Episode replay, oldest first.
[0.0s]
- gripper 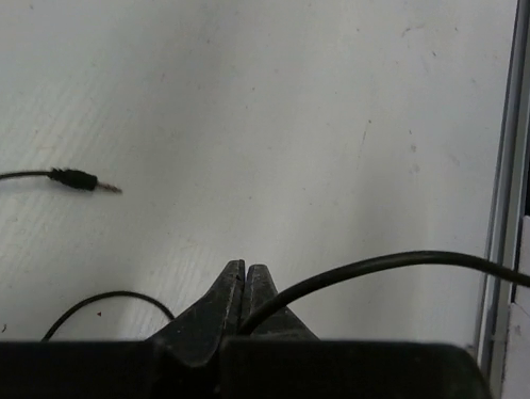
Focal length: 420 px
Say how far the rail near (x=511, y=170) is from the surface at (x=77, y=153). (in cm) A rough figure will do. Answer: Roughly 39cm.
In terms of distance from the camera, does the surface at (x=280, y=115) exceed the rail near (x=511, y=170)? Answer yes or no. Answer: no
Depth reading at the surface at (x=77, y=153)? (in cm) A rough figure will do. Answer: Looks like 20cm.
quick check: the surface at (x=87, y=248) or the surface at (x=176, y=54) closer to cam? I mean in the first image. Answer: The nearer one is the surface at (x=87, y=248).
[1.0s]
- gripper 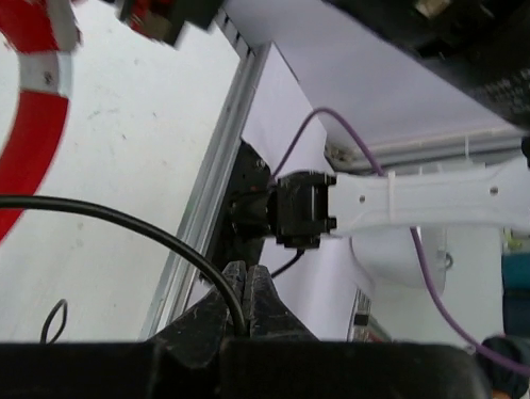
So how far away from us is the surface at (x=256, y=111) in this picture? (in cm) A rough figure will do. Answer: 62cm from the camera.
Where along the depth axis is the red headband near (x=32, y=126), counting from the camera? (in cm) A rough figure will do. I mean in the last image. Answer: 13cm from the camera.
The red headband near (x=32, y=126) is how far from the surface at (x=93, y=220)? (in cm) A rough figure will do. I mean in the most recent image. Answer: Close to 26cm.
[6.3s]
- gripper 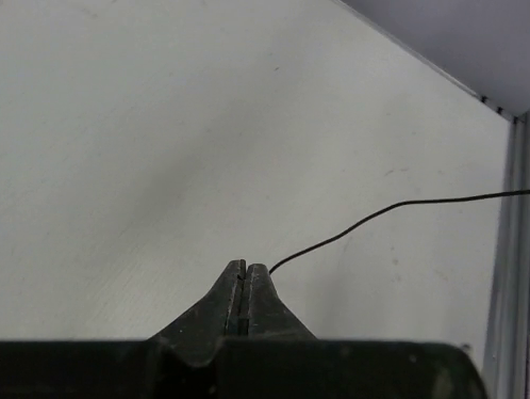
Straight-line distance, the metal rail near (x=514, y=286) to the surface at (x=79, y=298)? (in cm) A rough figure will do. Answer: Around 41cm.
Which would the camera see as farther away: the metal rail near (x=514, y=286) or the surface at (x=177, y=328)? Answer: The more distant is the metal rail near (x=514, y=286).
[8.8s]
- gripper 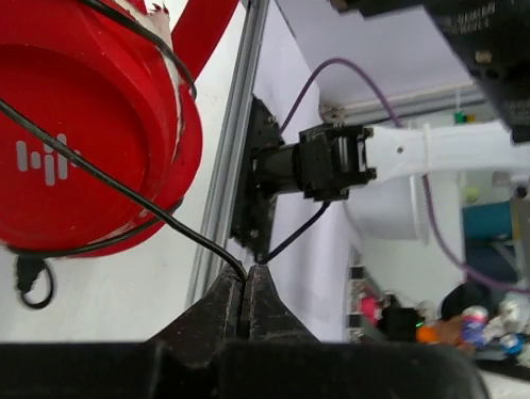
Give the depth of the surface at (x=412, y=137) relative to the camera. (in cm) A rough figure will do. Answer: The camera is 46cm from the surface at (x=412, y=137).
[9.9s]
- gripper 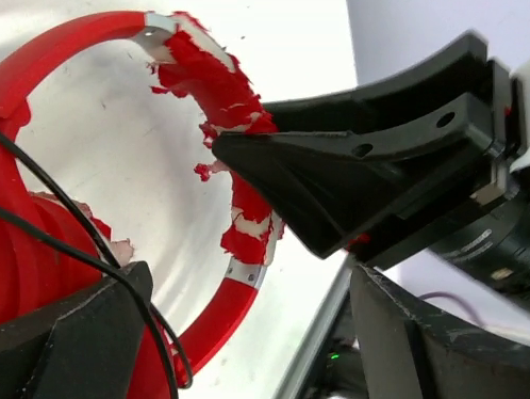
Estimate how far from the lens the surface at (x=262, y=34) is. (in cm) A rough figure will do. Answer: It's about 31cm away.
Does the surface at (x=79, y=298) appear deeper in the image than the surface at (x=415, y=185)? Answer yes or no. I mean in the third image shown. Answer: no
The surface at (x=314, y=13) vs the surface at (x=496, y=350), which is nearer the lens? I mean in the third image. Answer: Pretty sure it's the surface at (x=496, y=350).
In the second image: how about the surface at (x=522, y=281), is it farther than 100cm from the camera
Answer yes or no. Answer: yes
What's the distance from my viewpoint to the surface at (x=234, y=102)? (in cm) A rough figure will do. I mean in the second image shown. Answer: About 59cm from the camera.
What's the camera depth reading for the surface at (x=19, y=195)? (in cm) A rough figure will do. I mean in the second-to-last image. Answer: That's 15cm.
